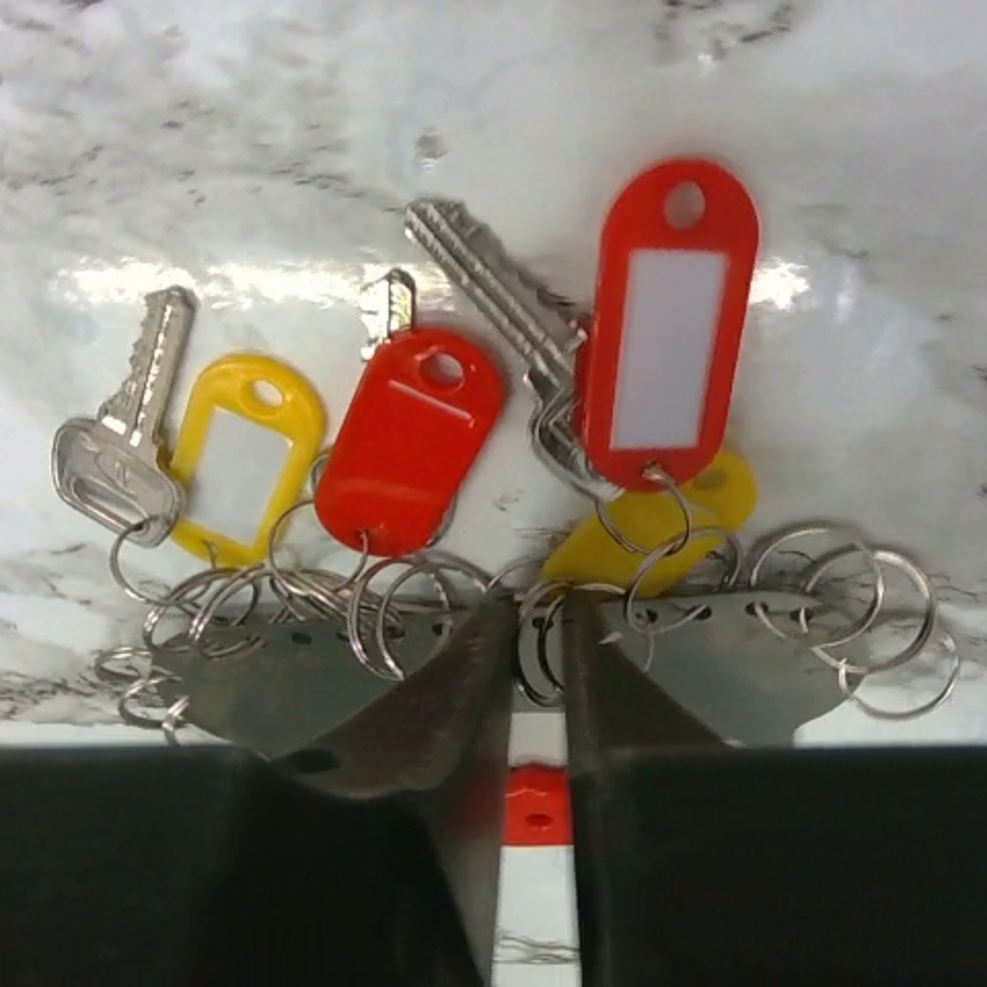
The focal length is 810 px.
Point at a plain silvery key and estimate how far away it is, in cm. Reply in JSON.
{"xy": [110, 478], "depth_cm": 15.1}
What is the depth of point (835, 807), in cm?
3.3
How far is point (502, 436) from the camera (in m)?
0.138
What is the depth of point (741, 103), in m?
0.102
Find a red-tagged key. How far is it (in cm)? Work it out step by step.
Pixel: (677, 258)
Edges: (636, 488), (694, 160)
Size in the image = √((694 − 636)² + (488 − 160)²) = 333 px
True size ≈ 4.9 cm
Distance from the camera = focal length × true size ÷ size in the image = 810 × 4.9 ÷ 333 = 11.9 cm
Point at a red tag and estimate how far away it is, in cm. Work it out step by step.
Pixel: (430, 395)
Edges: (348, 412), (467, 471)
Size in the image = √((467 − 348)² + (471 − 412)²) = 133 px
True size ≈ 2.2 cm
Distance from the camera = focal length × true size ÷ size in the image = 810 × 2.2 ÷ 133 = 13.4 cm
